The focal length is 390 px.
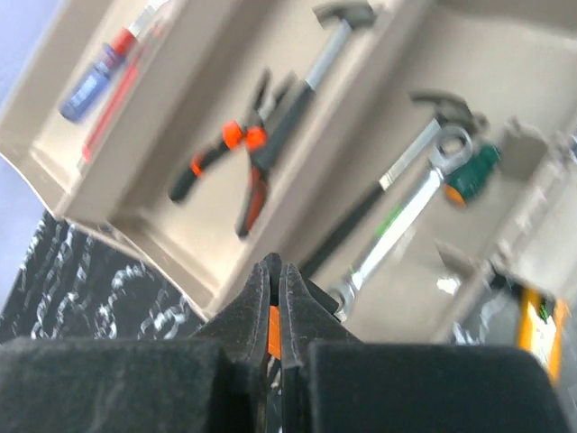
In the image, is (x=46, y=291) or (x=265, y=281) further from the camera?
(x=46, y=291)

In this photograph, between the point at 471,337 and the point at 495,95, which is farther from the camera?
the point at 495,95

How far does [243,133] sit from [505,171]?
9.60 inches

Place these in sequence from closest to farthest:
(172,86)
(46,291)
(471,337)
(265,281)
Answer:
(265,281) < (172,86) < (471,337) < (46,291)

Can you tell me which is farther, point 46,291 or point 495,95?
point 46,291

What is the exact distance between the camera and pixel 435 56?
429mm

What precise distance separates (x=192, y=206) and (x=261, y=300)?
11.24 inches

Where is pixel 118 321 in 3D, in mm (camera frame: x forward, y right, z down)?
(551, -244, 150)

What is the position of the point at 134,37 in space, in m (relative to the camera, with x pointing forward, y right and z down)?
(0.359, -0.143, -0.166)

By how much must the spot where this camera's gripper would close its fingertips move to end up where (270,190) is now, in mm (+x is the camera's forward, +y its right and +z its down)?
(184, -5, -41)

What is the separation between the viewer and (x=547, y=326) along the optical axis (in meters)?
0.32

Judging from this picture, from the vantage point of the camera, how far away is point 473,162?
0.36m

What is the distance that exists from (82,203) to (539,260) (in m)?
0.34

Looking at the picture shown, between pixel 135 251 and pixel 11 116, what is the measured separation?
19.9 centimetres

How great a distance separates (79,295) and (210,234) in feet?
1.22

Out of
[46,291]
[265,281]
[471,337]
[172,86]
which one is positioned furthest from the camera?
[46,291]

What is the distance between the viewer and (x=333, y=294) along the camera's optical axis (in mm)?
411

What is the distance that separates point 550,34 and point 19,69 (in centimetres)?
74.2

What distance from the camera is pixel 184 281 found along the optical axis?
1.058 ft

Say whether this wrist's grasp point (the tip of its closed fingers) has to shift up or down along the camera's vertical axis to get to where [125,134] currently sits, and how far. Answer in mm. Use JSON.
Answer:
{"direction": "up", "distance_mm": 84}

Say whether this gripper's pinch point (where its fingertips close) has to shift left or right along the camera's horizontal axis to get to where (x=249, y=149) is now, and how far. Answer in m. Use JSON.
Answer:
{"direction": "left", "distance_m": 0.024}

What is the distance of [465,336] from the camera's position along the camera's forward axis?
35.7 centimetres

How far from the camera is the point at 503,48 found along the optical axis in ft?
1.31

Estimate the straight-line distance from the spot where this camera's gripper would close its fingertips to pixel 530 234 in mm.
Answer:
212

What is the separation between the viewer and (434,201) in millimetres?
395

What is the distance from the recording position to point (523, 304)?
33.5 cm

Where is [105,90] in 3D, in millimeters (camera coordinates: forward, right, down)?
(370, -176, -120)
